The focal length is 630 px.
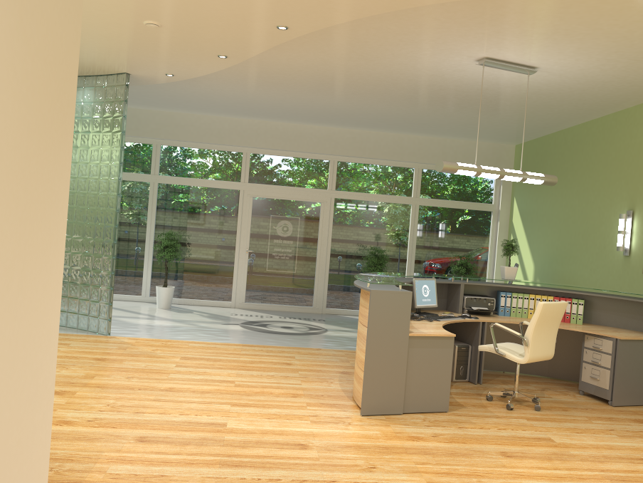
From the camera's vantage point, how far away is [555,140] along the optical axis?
34.2ft

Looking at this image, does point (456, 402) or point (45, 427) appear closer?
point (45, 427)

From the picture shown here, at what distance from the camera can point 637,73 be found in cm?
675

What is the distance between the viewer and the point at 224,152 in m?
11.8

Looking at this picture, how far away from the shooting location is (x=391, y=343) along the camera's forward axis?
542 cm

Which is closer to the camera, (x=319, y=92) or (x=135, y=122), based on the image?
(x=319, y=92)

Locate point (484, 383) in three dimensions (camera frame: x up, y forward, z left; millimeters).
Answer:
(-1574, 6967, -1803)

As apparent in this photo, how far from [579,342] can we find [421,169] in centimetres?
546

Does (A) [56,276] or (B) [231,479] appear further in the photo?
(B) [231,479]

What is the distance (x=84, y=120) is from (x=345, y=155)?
16.2 feet

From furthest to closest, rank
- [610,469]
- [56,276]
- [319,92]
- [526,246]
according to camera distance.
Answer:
[526,246], [319,92], [610,469], [56,276]

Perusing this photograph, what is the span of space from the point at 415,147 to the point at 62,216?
9.66m

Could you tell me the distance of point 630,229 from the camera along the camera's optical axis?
8025 mm

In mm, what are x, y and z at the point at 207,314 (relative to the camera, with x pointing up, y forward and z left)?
(-1230, 10680, 1925)

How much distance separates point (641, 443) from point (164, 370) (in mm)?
4456

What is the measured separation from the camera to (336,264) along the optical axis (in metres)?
12.0

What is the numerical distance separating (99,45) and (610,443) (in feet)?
20.7

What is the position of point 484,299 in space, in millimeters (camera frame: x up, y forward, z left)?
(-683, 7403, -1925)

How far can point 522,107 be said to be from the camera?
885cm

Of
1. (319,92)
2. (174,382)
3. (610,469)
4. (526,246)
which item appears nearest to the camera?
(610,469)

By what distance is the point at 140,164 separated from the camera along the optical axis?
11633 millimetres

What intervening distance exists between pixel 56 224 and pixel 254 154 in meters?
9.11

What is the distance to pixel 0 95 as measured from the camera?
215 cm
